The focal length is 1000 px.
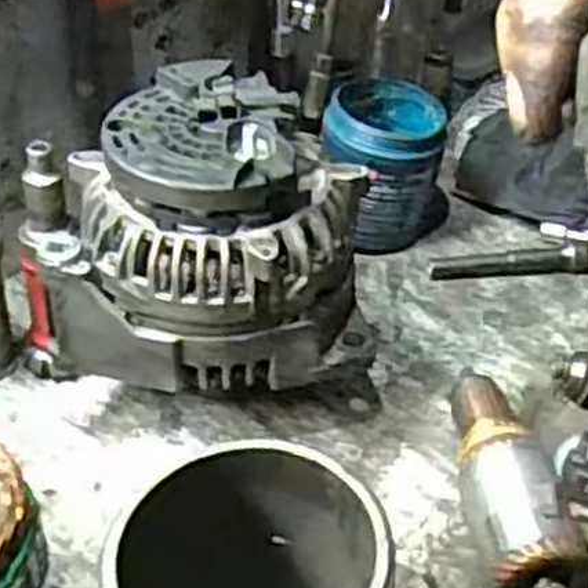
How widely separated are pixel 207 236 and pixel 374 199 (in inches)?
9.18

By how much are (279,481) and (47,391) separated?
247 mm

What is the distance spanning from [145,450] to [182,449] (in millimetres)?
22

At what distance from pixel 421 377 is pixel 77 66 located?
1.004 ft

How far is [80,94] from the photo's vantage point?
2.219 feet

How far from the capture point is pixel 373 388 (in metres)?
0.648

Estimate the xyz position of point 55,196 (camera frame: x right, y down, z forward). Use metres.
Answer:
(-0.136, -0.057, 0.585)

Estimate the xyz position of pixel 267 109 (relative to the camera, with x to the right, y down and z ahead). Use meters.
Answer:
(-0.015, -0.100, 0.537)

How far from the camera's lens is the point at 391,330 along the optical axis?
0.687 meters

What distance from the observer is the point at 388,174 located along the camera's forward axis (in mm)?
707

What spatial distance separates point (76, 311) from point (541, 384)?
29.5 centimetres

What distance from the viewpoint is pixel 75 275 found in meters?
0.531

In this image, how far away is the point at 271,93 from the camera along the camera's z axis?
0.548m

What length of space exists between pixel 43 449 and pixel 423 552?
229mm

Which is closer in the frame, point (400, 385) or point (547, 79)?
point (547, 79)

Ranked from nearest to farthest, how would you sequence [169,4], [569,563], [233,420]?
1. [569,563]
2. [233,420]
3. [169,4]

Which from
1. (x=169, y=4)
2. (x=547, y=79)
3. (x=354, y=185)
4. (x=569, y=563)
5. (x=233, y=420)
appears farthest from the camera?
(x=169, y=4)

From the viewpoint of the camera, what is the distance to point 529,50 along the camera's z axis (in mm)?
182

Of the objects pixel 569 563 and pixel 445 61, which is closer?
pixel 569 563

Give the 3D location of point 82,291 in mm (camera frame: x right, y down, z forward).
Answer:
(-109, -3, 536)

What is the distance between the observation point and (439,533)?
56.2 centimetres

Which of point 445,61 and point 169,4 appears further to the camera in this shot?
point 445,61

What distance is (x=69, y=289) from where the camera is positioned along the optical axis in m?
0.535
